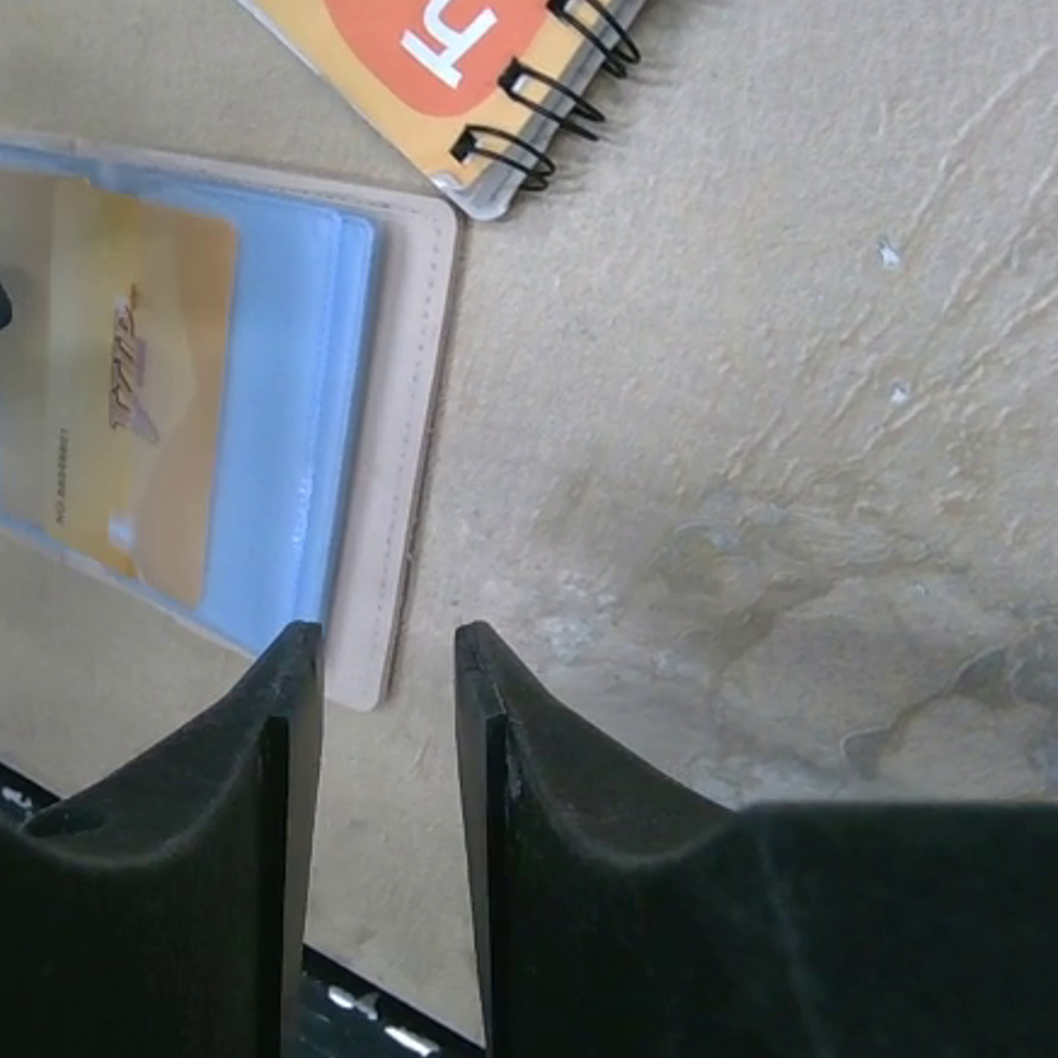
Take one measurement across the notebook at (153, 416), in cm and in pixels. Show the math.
Actual size ≈ 10.4 cm
Edge pixels: (127, 588), (194, 158)
Size in the image = sqrt((194 - 127)^2 + (588 - 158)^2) = 435 px
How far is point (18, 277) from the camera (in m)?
0.24
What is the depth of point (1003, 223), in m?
0.12
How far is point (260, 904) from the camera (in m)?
0.08
